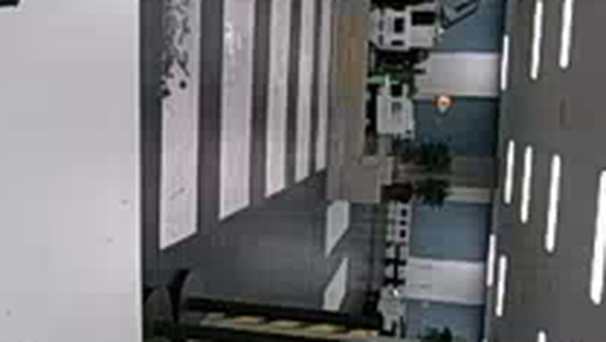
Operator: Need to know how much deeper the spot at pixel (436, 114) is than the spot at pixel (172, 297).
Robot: It's 27.2 feet farther away.
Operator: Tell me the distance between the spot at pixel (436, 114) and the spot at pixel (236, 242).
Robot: About 26.0 feet.
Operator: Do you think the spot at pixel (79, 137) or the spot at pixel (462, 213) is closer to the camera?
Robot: The spot at pixel (79, 137), it seems.
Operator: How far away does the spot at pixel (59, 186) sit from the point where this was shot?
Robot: I'd estimate 1.6 feet.
